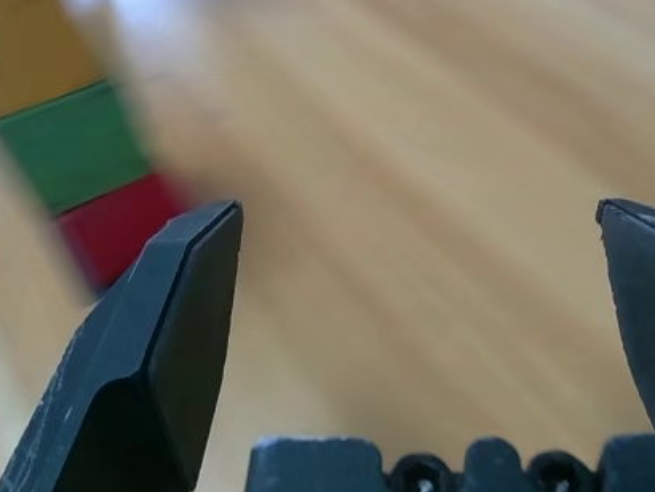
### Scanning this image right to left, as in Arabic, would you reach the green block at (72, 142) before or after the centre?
after

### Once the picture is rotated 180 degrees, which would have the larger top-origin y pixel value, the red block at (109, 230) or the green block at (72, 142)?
the green block

